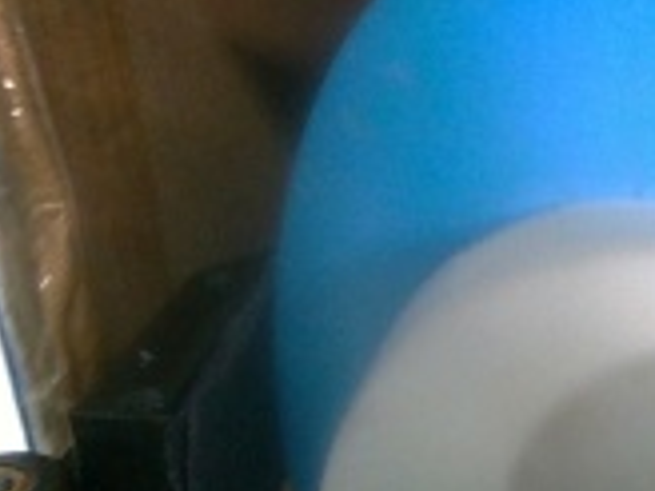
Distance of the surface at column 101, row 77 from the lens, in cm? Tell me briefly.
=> 9.0 centimeters from the camera.
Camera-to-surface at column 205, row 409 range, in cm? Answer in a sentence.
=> The camera is 7.2 centimeters from the surface at column 205, row 409.
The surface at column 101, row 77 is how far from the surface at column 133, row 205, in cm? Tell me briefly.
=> approx 1.3 centimeters
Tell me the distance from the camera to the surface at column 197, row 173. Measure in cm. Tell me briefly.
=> Close to 9.8 centimeters.
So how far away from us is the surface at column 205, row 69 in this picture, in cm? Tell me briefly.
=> Depth: 11.2 centimeters.
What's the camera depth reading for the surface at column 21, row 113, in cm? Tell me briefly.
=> 7.6 centimeters or so.
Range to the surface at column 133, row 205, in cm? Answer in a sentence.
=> The depth is 9.2 centimeters.
